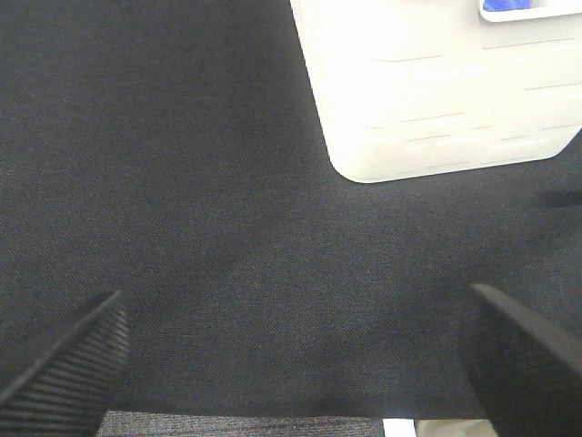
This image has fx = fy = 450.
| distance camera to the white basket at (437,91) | 0.305 m |
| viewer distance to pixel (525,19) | 0.258 m |
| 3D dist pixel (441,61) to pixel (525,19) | 0.048 m |
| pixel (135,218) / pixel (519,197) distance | 0.333 m |
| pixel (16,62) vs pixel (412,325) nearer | pixel (412,325) |
